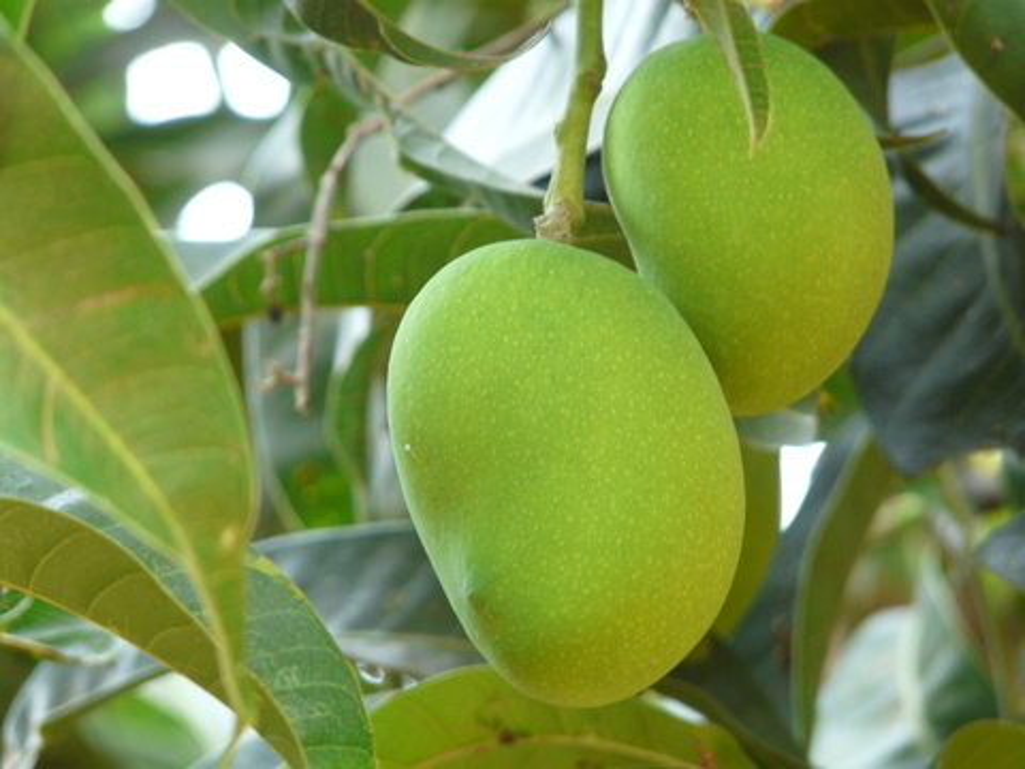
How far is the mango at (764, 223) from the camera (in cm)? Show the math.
Edge pixels: (762, 33), (762, 413)
Real span ≈ 9.3 cm
Span in the image = 413 - 33 = 380 px
Focal length ≈ 9620 px
Distance = focal length * real span / span in the image = 9620 * 9.3 / 380 = 235.4 cm
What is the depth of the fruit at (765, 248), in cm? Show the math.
Edge pixels: (763, 33), (761, 413)
Real span ≈ 9.3 cm
Span in the image = sqrt((763 - 761)^2 + (413 - 33)^2) = 380 px
Distance = focal length * real span / span in the image = 9620 * 9.3 / 380 = 235.4 cm
